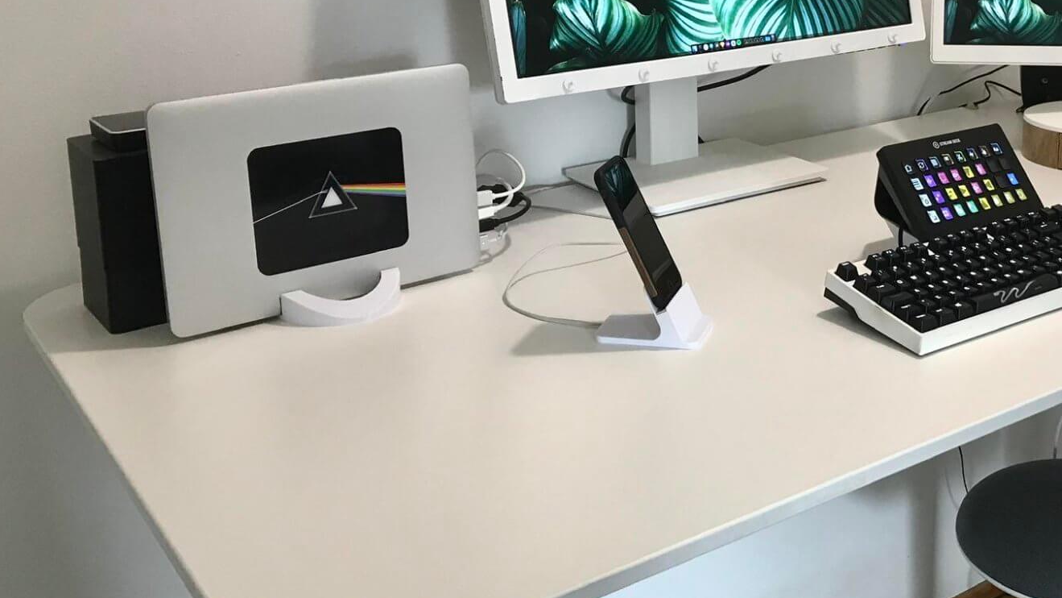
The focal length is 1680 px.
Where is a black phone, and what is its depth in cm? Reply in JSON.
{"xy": [637, 230], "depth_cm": 157.8}
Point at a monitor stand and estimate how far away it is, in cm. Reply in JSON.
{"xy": [696, 161], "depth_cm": 210.4}
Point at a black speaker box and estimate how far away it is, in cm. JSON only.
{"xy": [117, 232], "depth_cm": 159.2}
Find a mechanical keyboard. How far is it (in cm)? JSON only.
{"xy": [989, 276], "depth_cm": 166.8}
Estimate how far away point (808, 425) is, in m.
1.449
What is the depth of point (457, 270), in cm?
175.7
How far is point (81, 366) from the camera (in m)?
1.560
